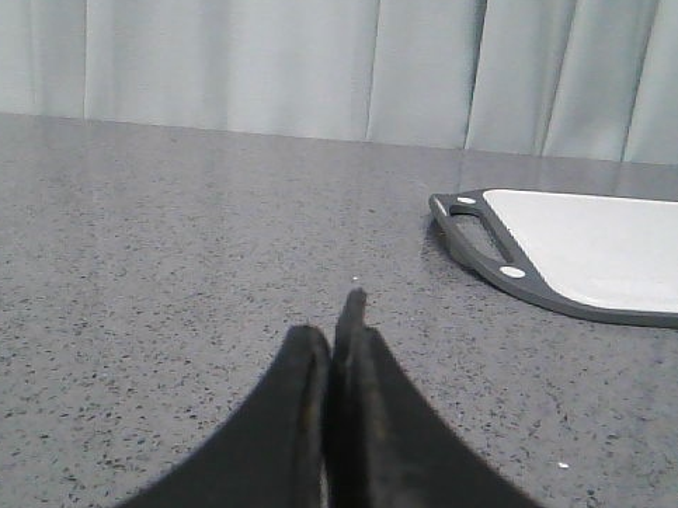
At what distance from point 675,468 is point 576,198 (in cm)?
36.2

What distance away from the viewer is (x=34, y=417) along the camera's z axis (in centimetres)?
27.2

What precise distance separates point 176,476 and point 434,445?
0.030 m

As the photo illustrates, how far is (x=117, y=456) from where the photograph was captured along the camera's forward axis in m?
0.255

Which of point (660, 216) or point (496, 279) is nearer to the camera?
point (496, 279)

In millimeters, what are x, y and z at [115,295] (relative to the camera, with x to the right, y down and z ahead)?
(-120, 22, 373)

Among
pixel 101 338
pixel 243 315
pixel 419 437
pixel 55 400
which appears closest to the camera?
pixel 419 437

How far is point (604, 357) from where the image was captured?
0.355 m

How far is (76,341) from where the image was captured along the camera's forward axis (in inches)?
12.86

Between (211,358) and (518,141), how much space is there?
56.4 cm

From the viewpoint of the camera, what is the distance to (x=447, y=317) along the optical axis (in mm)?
380

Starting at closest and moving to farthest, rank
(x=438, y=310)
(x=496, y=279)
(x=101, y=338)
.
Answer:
(x=101, y=338) < (x=438, y=310) < (x=496, y=279)

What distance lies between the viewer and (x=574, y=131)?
78.6cm

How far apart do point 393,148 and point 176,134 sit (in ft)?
0.786

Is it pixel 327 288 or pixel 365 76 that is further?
pixel 365 76

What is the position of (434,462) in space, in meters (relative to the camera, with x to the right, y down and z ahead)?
(0.011, 0.023, 0.078)

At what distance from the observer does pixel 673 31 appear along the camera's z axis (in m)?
0.740

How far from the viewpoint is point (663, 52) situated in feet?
2.461

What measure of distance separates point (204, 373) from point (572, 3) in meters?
0.610

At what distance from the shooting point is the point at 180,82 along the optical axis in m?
0.750

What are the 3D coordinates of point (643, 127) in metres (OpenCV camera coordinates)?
(0.348, -0.146, 0.785)

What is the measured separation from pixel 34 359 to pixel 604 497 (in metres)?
0.240

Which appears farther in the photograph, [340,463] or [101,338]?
[101,338]
